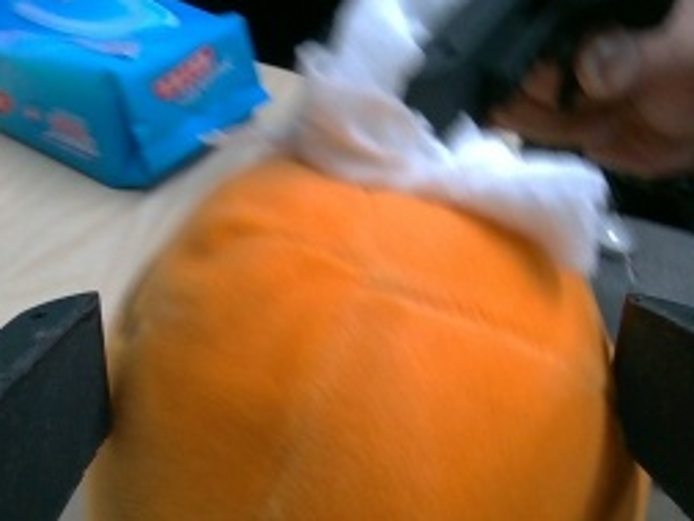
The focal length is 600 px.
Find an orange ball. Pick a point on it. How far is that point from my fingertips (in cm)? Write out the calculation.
Where the fingertips would meet: at (355, 322), depth ~ 11.4 cm
Orange ball: at (363, 459), depth ~ 8.3 cm
Ahead = object depth - fingertip depth = 8.3 - 11.4 = -3.1 cm
Right of the fingertips ~ -0.1 cm
Down from the fingertips ~ 1.7 cm
Total distance = sqrt(ahead**2 + right**2 + down**2) = sqrt((-3.1)**2 + (-0.1)**2 + 1.7**2) = 3.5 cm
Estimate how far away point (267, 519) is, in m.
0.08
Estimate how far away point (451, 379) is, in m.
0.09
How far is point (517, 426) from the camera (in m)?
0.09
